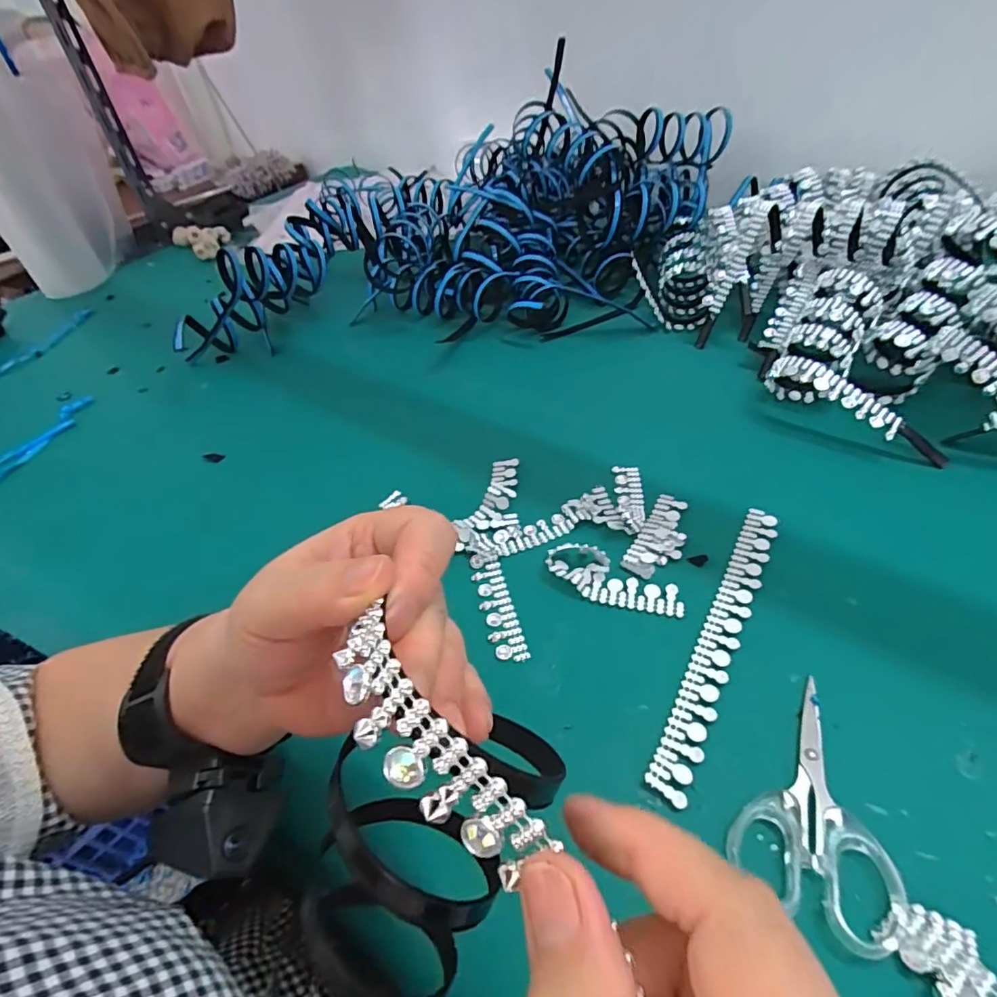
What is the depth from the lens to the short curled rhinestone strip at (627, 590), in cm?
34.8
